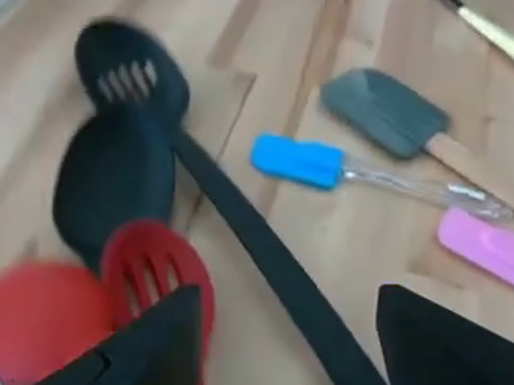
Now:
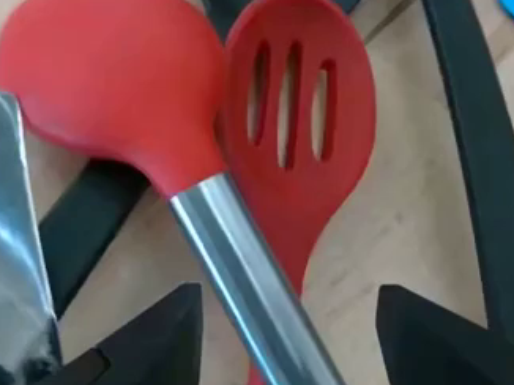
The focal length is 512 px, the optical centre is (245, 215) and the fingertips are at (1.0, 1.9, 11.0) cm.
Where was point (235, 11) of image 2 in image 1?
[98, 250]
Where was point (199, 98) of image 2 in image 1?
[99, 323]
